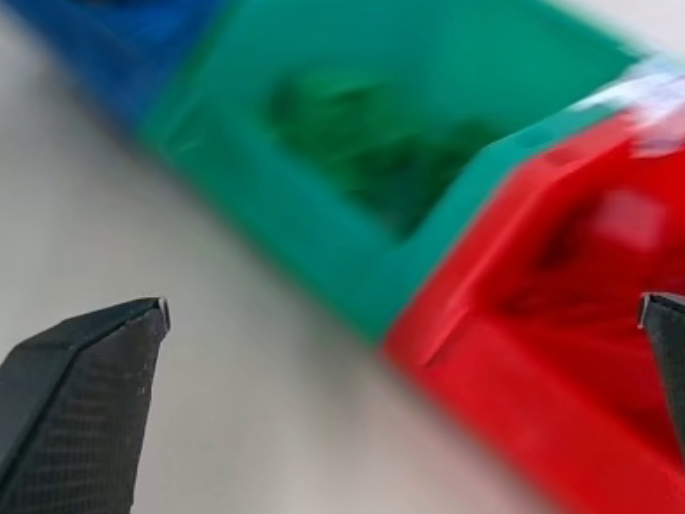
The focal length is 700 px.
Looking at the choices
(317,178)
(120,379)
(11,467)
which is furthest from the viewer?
(317,178)

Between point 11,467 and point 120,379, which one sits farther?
point 120,379

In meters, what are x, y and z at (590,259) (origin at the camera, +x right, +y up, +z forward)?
(0.079, -0.001, 0.217)

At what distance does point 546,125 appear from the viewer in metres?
0.221

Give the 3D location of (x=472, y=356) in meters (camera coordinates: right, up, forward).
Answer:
(0.038, -0.029, 0.200)

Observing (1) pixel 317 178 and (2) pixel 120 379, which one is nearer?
(2) pixel 120 379

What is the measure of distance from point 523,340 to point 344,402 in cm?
6.3

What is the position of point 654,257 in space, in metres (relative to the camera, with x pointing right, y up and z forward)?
(0.098, 0.000, 0.213)

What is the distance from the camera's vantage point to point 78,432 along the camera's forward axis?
0.236 ft

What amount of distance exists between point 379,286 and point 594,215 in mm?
73

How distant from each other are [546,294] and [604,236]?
26 mm

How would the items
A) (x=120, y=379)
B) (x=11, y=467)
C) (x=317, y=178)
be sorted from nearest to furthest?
(x=11, y=467) < (x=120, y=379) < (x=317, y=178)

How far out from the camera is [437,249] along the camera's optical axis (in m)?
0.198

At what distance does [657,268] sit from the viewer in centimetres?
22.1

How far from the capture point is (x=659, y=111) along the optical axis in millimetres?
248

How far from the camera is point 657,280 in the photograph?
22.2 centimetres

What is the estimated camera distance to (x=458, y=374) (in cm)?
20.3

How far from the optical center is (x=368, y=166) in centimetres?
27.8

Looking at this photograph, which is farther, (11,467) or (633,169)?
(633,169)

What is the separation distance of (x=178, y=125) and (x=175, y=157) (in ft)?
0.039

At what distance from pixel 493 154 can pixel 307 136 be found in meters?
0.081

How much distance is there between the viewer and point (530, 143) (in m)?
0.208

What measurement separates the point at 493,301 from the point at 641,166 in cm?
9.2
